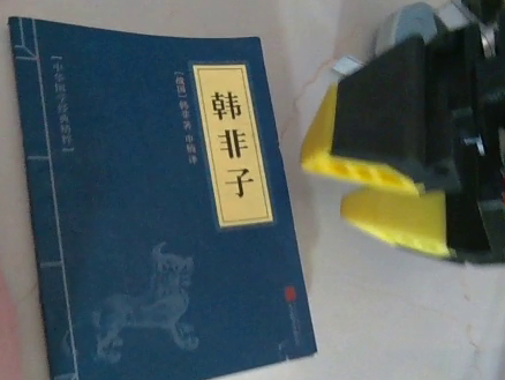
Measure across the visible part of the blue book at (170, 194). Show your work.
Actual size ≈ 12.8 cm
Edges: (31, 213), (284, 179)
Apparent size = √((284 − 31)² + (213 − 179)²) = 255 px
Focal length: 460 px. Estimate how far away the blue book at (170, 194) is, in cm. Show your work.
Depth = focal length × actual size / apparent size = 460 × 12.8 / 255 = 23.1 cm
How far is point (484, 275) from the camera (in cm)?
36.5
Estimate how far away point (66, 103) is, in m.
0.215
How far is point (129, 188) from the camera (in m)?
0.219
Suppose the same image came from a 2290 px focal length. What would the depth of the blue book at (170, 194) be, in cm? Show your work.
Depth = focal length × actual size / apparent size = 2290 × 12.8 / 255 = 114.9 cm
